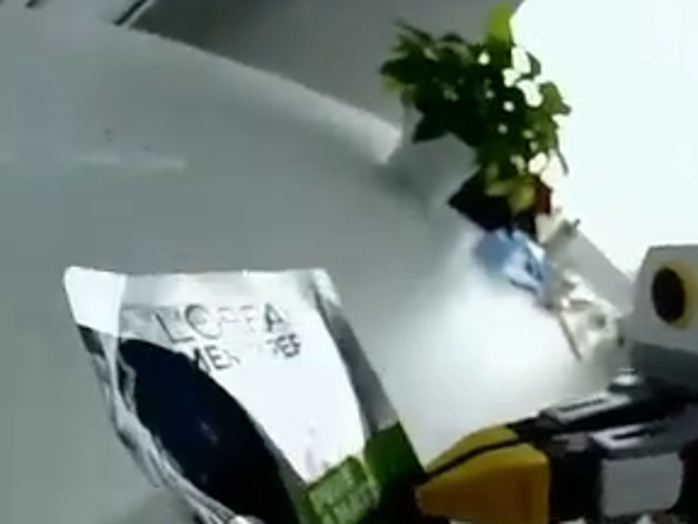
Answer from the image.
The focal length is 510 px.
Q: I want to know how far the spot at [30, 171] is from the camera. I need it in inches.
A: 10.8 inches
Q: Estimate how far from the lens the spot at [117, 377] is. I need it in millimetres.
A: 98 millimetres
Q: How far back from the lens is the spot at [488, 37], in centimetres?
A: 87.1 centimetres
